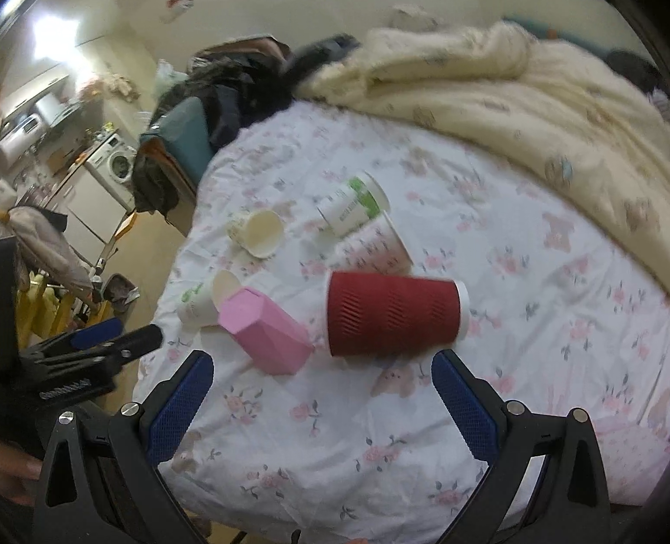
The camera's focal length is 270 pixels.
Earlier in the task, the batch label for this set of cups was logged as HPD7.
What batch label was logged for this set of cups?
HPD7
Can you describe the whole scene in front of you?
Several cups lie on their sides on a white sheet with a pink floral pattern, including a red ribbed one and a pink faceted one. A cream quilt is bunched up at the top right, and dark items are piled at the far edge. On the left, a kitchen area with a washing machine can be seen in the background.
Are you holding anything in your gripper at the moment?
No, the gripper's jaws are open and nothing is held between them.
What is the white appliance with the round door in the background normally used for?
It is normally used for washing clothes and other laundry.
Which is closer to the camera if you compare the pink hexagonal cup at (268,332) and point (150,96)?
pink hexagonal cup at (268,332)
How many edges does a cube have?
A cube has twelve edges.
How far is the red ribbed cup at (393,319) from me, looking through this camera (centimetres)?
21.4
